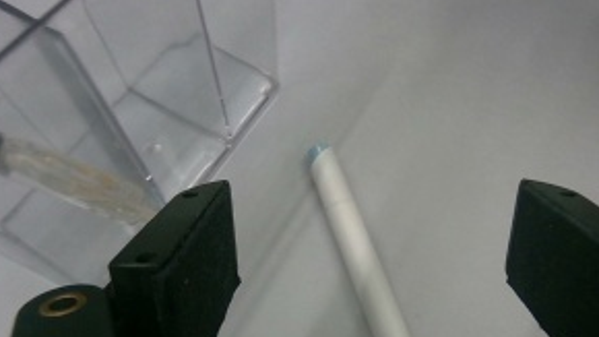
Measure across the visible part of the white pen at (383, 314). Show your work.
Actual size ≈ 1.2 cm
Edges: (367, 321), (397, 309)
Size in pixels = sqrt((397 - 367)^2 + (321 - 309)^2) = 32 px
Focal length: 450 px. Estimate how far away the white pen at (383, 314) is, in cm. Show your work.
Depth = focal length * actual size / size in pixels = 450 * 1.2 / 32 = 16.9 cm
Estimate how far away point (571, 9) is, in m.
0.250
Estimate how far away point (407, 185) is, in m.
0.198
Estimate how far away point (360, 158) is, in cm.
20.2
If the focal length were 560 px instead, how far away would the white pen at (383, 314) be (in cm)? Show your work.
Depth = focal length * actual size / size in pixels = 560 * 1.2 / 32 = 21.0 cm
